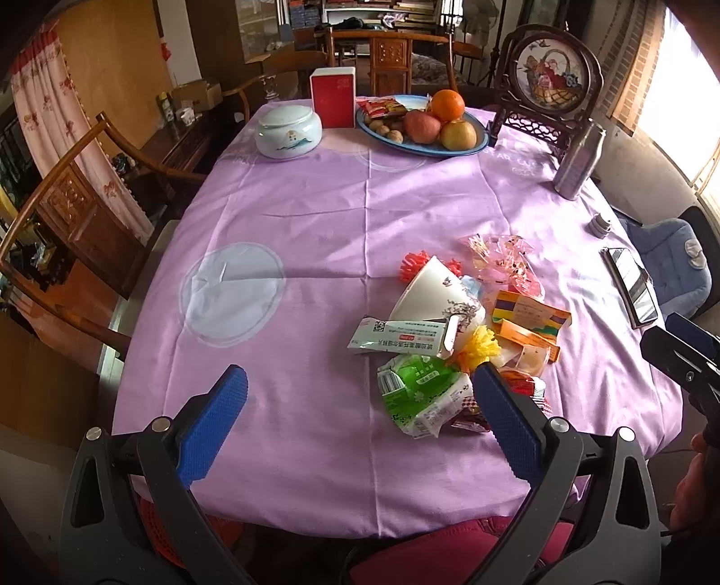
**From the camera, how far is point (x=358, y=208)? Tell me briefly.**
Somewhere near 16.4 inches.

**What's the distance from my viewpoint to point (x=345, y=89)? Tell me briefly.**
Its depth is about 19.3 inches.

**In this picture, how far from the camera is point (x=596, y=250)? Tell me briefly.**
Somewhere near 15.2 inches.

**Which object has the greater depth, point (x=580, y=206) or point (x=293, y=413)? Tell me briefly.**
I think point (x=580, y=206).

